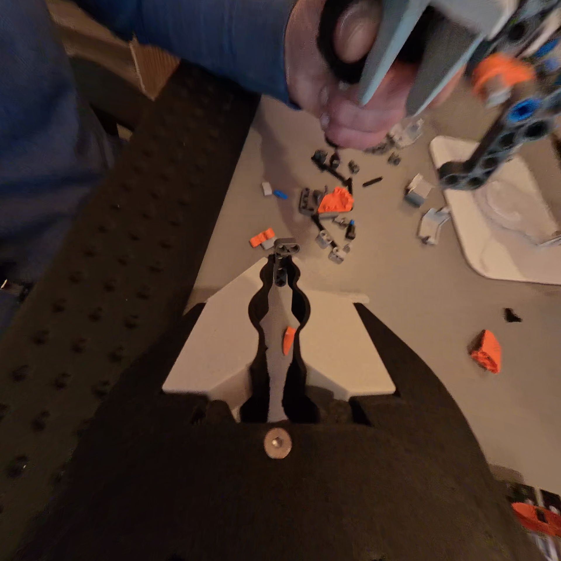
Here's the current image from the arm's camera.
Need the closer of the spot at pixel column 282, row 401 and the grey connector at pixel column 285, row 247 to the camera. Answer in a sentence.
Answer:
Between the grey connector at pixel column 285, row 247 and the spot at pixel column 282, row 401, the nearer to the camera turns out to be the grey connector at pixel column 285, row 247.
Tell me the distance from the camera to the spot at pixel column 500, row 75. Answer in a sentence.
Answer:
From where the picture was taken, the spot at pixel column 500, row 75 is about 6.2 cm away.
What is the depth value of the spot at pixel column 493, row 276? Answer in a sentence.
Answer:
The spot at pixel column 493, row 276 appears at a camera distance of 27.0 cm.
Estimate the distance that separates the grey connector at pixel column 285, row 247 and the spot at pixel column 412, row 237. Answer in a sentence.
Answer:
The vector from the grey connector at pixel column 285, row 247 to the spot at pixel column 412, row 237 has a length of 19.9 cm.
i need the depth for the spot at pixel column 163, row 457
Answer in a sentence.
Answer:
The depth at the spot at pixel column 163, row 457 is 4.7 cm.
Range to the spot at pixel column 560, row 158? Answer in a sentence.
Answer:
The range from the camera to the spot at pixel column 560, row 158 is 40.5 cm.
How far does the spot at pixel column 412, row 237 lie from the point of view of this shot? Answer in a sentence.
Answer:
The photo places the spot at pixel column 412, row 237 at a depth of 27.2 cm.
Depth of the spot at pixel column 219, row 461 from the viewer? Answer in a sentence.
Answer:
In camera coordinates, the spot at pixel column 219, row 461 has a depth of 4.7 cm.
